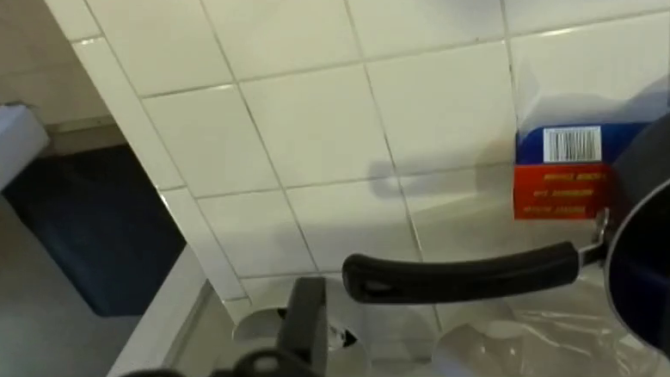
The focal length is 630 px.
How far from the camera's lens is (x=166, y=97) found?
571 millimetres

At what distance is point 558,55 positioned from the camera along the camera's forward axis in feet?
1.522

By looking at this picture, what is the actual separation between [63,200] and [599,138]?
6.564 ft

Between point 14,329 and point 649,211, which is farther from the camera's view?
point 14,329

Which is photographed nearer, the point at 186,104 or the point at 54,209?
the point at 186,104

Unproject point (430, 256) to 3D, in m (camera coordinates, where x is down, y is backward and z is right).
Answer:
(0.068, -0.615, 0.095)

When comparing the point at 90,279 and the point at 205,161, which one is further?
the point at 90,279

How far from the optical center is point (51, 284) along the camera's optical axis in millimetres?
2467

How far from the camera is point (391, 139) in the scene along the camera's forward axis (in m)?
0.543

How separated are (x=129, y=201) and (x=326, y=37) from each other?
1702mm

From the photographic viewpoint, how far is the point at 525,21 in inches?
17.91

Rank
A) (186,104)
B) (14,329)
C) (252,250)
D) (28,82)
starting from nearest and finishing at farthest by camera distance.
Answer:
(186,104) < (252,250) < (28,82) < (14,329)

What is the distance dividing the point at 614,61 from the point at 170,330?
2.271 ft

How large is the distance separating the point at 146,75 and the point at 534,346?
42.0 centimetres

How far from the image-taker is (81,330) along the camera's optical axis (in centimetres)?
261.1

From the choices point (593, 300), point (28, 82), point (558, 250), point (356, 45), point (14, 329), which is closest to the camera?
point (558, 250)

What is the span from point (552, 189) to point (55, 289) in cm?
238.0

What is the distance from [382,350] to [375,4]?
40.7 centimetres

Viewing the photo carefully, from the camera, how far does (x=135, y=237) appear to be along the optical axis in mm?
2166

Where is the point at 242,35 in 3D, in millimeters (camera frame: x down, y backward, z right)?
(-121, -517, -72)

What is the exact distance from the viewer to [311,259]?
65.8cm

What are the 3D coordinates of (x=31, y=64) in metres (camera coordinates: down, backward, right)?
(-0.344, -1.850, -0.842)

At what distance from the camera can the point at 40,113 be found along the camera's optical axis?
1956 millimetres
